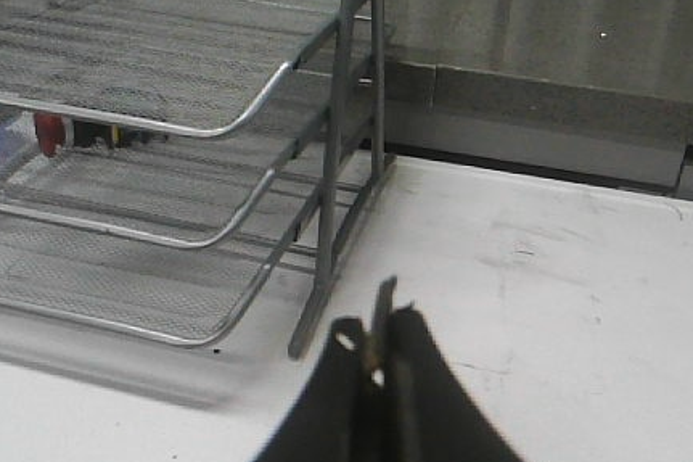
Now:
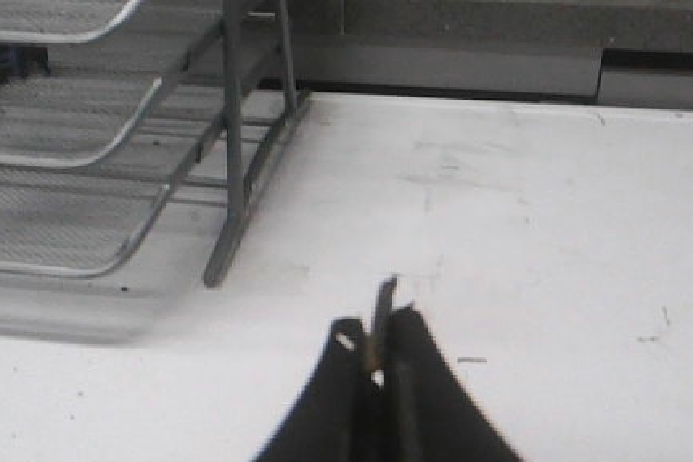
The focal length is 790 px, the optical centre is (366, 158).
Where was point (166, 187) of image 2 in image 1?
[266, 267]
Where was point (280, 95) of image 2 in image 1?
[367, 157]
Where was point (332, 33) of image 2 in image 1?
[421, 101]
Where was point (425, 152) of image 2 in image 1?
[501, 232]
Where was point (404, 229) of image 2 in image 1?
[478, 315]
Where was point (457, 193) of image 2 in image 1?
[531, 282]
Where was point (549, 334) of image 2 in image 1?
[613, 448]
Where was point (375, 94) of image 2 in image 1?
[456, 161]
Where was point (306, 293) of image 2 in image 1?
hidden
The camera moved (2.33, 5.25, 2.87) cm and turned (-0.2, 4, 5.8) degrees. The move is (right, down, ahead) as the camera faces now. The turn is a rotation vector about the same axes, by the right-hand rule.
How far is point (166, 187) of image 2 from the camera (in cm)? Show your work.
Same point in image 1: (266, 267)
Lens distortion: small
Without the rotation = (266, 267) rotated by (0.2, -4, -5.8) degrees = (221, 278)
Disparity in y = 278 - 187 = 91 px
Pixels from centre = 278 - 158 = 120 px
Depth = (focal length * move down - pixels from centre * move ahead) / disparity = (790 * 5.25 - 120 * 2.87) / 91 = (4147.5 - 344.4) / 91 = 3803.1 / 91 = 41.8 cm
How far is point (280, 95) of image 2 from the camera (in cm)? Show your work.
Same point in image 1: (367, 157)
Lens distortion: small
Without the rotation = (367, 157) rotated by (0.2, -4, -5.8) degrees = (312, 157)
Disparity in y = 157 - 95 = 62 px
Pixels from centre = 157 - 158 = -1 px
Depth = (focal length * move down - pixels from centre * move ahead) / disparity = (790 * 5.25 - (-1) * 2.87) / 62 = (4147.5 - (-2.87)) / 62 = 4150.37 / 62 = 66.9 cm
